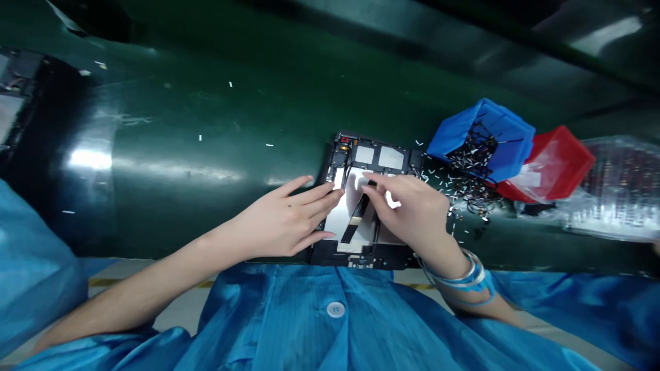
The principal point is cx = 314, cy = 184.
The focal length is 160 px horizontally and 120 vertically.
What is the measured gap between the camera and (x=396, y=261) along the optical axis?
9.06 inches

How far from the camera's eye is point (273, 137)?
0.780 feet

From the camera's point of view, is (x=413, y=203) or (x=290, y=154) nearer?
(x=413, y=203)

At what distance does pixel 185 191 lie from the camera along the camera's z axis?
0.208 metres

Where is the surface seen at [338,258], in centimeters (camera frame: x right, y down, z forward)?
(3.2, 13.2, 21.4)

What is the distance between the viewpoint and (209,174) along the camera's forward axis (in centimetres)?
21.6

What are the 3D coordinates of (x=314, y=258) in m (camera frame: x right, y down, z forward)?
(0.001, 0.128, 0.207)

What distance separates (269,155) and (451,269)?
11.40 inches

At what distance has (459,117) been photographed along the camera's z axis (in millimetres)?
263

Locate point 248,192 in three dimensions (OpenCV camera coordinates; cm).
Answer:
(-9.3, 1.5, 22.4)

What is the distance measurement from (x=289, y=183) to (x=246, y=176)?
9.1 centimetres

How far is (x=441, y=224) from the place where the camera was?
16.6 cm

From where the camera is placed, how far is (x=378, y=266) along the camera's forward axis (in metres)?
0.225

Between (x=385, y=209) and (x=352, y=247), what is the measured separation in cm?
8.9

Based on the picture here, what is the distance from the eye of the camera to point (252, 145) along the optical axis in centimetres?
23.0

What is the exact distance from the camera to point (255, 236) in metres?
0.149

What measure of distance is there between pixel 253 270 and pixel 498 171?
1.567 feet

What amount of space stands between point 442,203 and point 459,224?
0.204m

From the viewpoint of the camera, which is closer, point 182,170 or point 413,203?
point 413,203

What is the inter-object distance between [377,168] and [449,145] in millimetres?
120
